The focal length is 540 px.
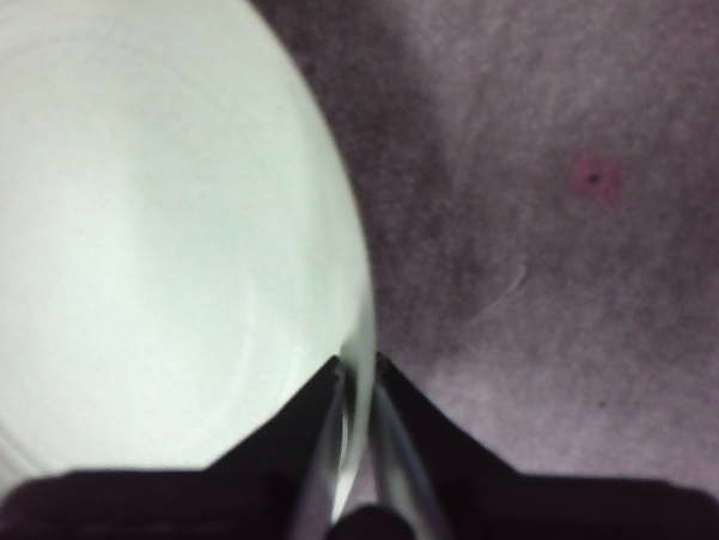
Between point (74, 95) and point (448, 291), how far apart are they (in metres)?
0.115

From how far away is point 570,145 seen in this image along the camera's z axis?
11.9 centimetres

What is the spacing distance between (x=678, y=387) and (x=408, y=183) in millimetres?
77

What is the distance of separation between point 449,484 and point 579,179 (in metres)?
0.076

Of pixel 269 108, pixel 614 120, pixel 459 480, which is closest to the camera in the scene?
pixel 459 480

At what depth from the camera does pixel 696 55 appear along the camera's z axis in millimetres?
107

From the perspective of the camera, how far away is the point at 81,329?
0.550ft

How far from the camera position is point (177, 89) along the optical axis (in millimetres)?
142

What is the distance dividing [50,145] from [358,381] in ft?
0.361

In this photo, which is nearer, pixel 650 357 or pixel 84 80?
pixel 650 357

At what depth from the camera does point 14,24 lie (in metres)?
0.147

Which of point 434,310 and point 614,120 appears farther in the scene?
point 434,310

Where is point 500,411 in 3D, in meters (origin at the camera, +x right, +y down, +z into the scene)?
(0.036, 0.036, 0.137)

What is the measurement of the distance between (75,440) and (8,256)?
62mm

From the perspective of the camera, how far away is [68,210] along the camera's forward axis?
6.26 inches

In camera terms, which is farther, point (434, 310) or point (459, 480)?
point (434, 310)

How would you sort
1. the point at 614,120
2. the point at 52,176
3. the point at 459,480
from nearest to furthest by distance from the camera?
1. the point at 459,480
2. the point at 614,120
3. the point at 52,176

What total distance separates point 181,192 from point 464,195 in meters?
0.077

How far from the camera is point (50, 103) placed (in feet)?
0.498

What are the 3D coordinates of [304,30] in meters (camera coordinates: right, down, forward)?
(-0.013, -0.059, 0.132)

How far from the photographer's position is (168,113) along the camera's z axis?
144mm

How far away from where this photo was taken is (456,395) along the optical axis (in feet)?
0.461

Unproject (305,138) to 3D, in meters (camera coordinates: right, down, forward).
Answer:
(-0.014, -0.033, 0.136)
